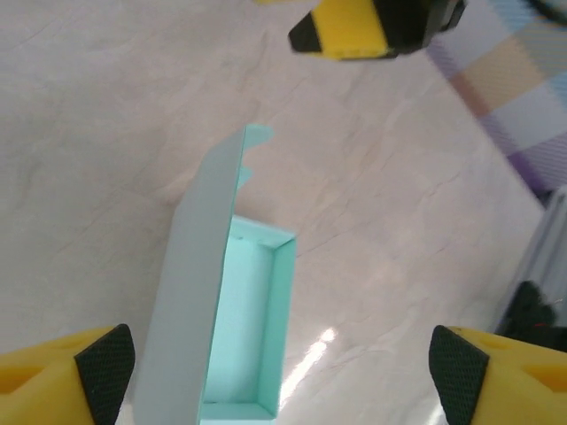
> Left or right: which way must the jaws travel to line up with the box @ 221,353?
left
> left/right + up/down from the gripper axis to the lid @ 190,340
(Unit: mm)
38 millimeters to the left and 41 millimeters down
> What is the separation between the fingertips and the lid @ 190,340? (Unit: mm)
69 millimeters
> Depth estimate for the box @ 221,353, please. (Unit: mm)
295 millimeters
